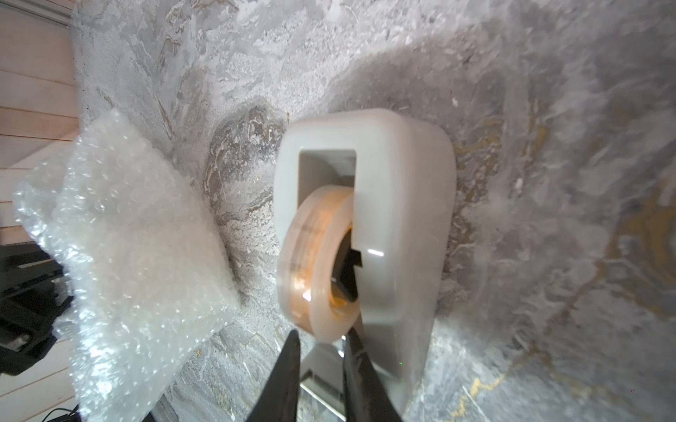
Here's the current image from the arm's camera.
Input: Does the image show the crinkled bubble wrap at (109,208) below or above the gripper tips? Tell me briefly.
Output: In the image, the crinkled bubble wrap at (109,208) is above the gripper tips.
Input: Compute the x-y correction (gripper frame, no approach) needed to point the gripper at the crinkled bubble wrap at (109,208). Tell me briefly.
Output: It's 0.136 m left and 0.022 m up.
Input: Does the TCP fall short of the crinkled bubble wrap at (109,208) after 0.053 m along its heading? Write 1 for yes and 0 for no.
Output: 1
